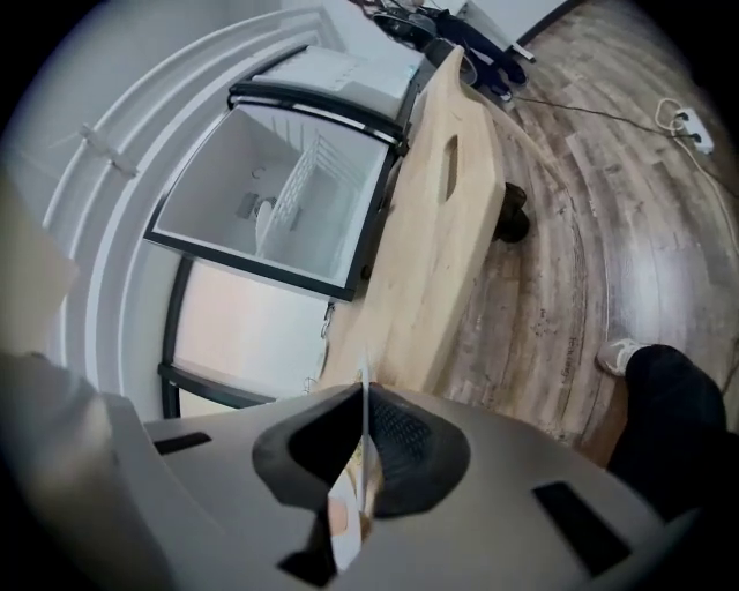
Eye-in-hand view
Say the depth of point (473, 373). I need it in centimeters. around 76.7 centimeters
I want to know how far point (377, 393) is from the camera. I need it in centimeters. around 9.6 centimeters
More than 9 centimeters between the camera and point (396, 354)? yes
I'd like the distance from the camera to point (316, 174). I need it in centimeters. around 48.6 centimeters
